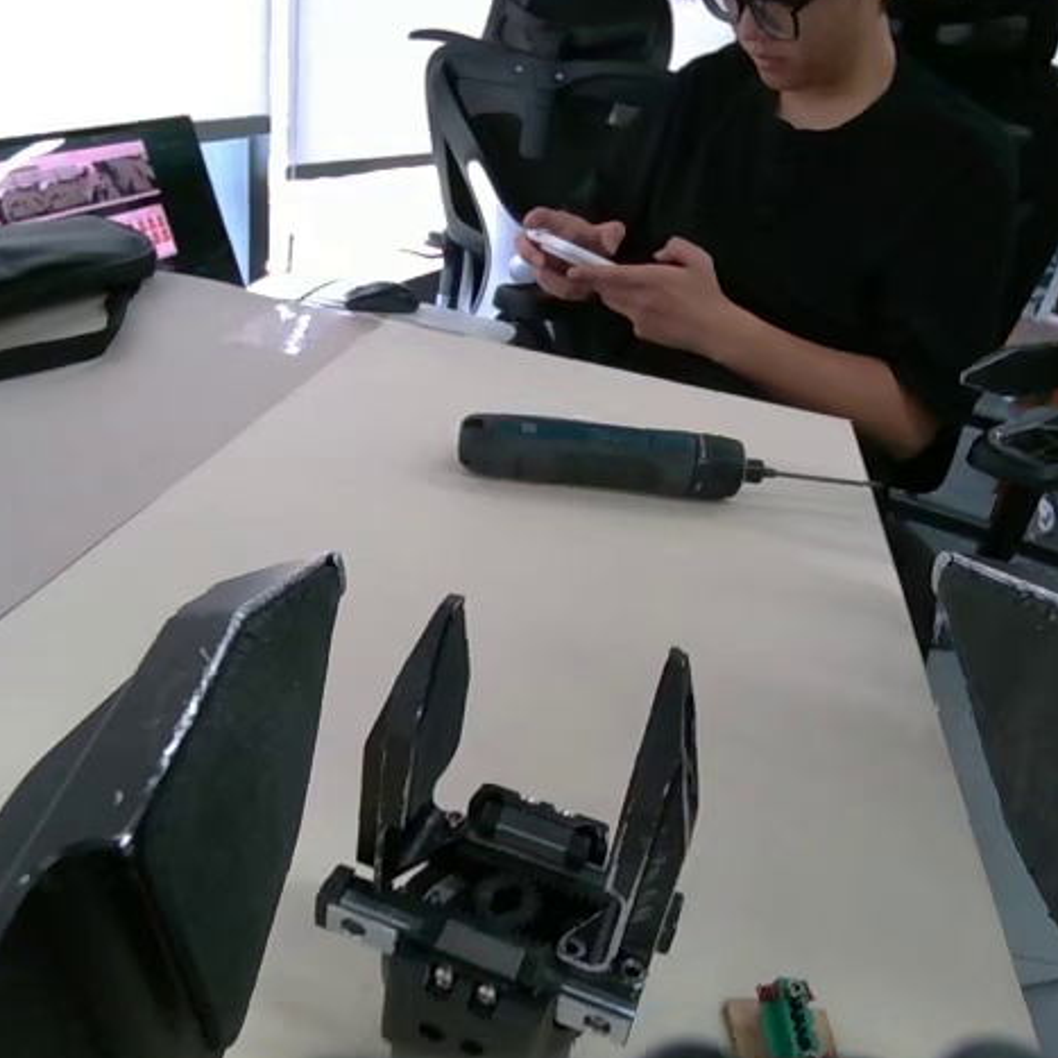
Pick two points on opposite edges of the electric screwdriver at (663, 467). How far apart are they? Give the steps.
Physical size ≈ 3.7 cm
Edge pixels: (660, 495), (667, 432)
Size in pixels = sqrt((667 - 660)^2 + (495 - 432)^2) = 63 px
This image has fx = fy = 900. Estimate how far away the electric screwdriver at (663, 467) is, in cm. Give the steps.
Depth = focal length * physical size / size in pixels = 900 * 3.7 / 63 = 52.9 cm
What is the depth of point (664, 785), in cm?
17.6
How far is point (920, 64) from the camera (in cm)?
86.8
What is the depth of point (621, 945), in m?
0.195
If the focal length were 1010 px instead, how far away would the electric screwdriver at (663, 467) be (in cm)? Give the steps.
Depth = focal length * physical size / size in pixels = 1010 * 3.7 / 63 = 59.3 cm
